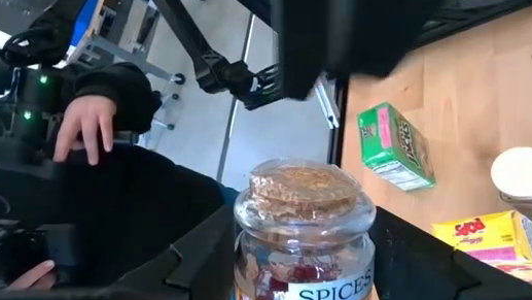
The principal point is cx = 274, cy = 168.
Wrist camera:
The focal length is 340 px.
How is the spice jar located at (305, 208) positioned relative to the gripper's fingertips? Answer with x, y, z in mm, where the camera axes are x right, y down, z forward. -3, -8, -30
